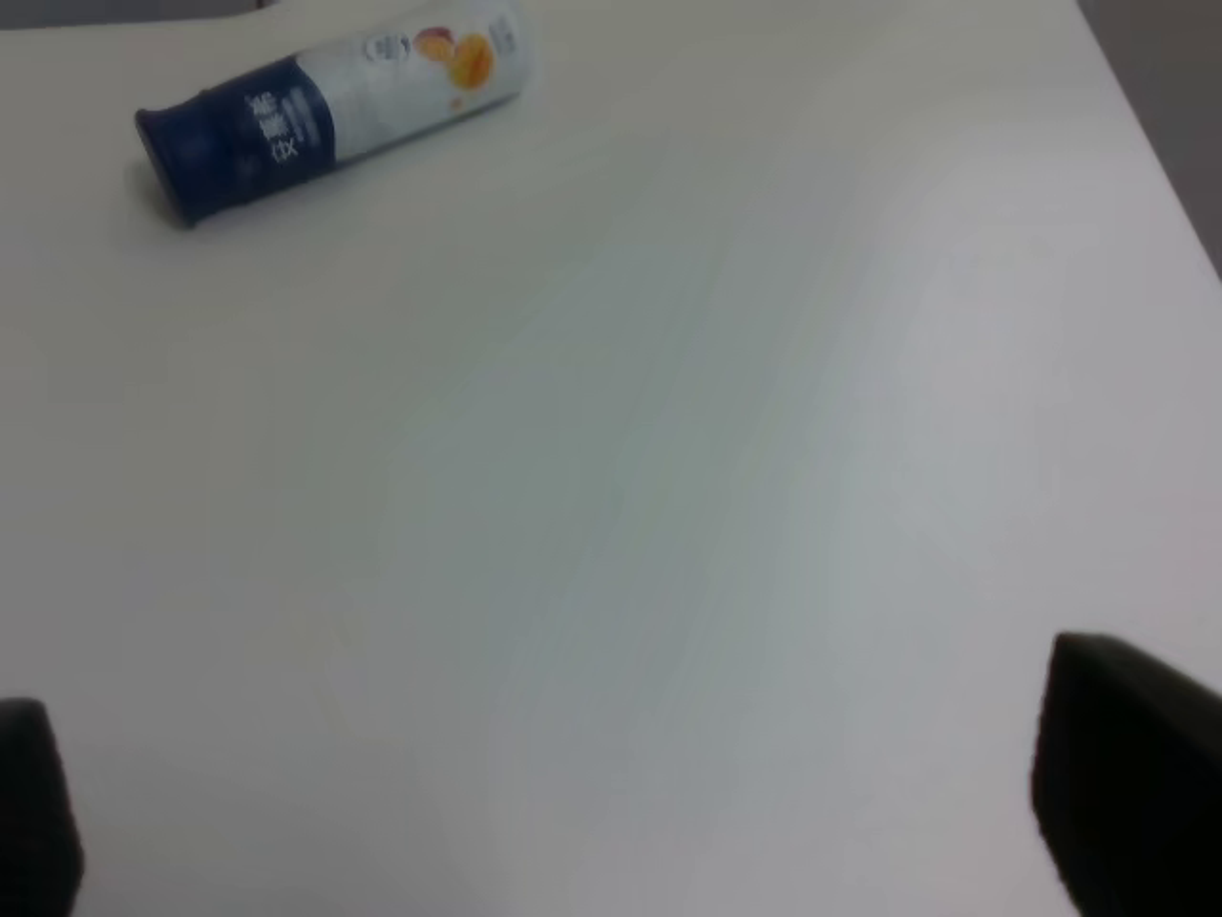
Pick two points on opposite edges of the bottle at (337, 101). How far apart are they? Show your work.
True size: about 17.1 cm
Endpoints: (157, 171), (523, 30)
Size in the image = sqrt((523 - 157)^2 + (171 - 30)^2) = 392 px
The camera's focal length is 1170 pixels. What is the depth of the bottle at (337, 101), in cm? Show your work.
Distance = focal length * true size / size in the image = 1170 * 17.1 / 392 = 51.0 cm
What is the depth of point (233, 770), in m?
0.381
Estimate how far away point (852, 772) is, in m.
0.383
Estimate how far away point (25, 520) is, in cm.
43.2
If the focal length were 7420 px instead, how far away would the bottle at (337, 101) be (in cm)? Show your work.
Distance = focal length * true size / size in the image = 7420 * 17.1 / 392 = 323.7 cm
